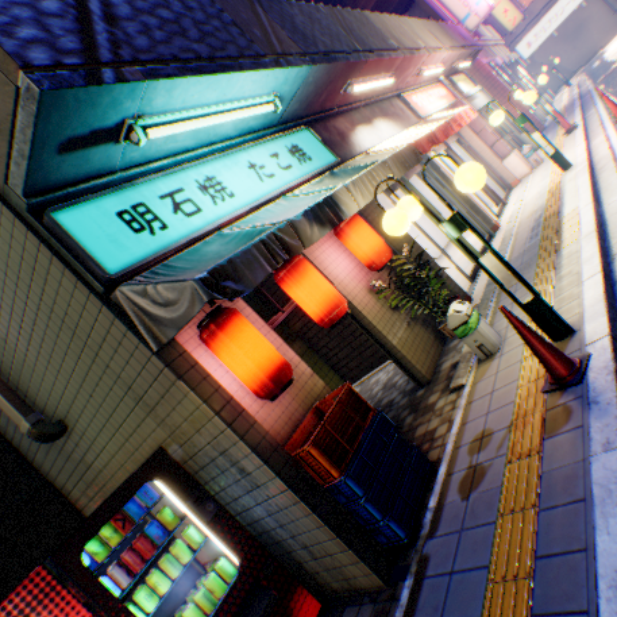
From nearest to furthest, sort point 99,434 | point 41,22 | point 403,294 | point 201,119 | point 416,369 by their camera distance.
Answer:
1. point 41,22
2. point 201,119
3. point 99,434
4. point 416,369
5. point 403,294

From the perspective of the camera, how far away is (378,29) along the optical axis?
8.48 m

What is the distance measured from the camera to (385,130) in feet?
28.8

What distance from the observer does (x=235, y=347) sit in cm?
390

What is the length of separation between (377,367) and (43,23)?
7.81 meters

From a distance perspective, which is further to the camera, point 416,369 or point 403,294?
point 403,294

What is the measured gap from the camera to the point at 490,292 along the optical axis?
7.20 m

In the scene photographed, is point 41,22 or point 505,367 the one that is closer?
point 41,22

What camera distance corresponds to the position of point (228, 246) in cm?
407

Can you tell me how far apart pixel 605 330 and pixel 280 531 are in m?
3.44

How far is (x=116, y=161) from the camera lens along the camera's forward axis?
3.92m

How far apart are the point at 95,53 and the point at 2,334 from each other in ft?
10.2

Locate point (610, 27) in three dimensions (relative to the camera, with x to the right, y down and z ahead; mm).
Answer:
(25007, -23212, 34749)

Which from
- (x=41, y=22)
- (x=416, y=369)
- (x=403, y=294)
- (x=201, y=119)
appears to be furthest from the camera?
(x=403, y=294)

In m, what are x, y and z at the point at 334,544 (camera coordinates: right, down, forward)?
(0.22, 1.94, 3.58)

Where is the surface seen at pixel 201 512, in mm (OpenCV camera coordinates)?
(-920, 1765, 3796)

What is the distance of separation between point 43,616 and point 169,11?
5059mm

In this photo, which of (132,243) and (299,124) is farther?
(299,124)

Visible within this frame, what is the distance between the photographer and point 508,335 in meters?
5.37

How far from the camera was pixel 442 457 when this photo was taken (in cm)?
440

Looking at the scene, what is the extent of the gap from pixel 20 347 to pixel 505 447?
485cm

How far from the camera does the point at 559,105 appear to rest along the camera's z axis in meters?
23.0

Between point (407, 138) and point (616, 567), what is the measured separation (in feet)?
24.1
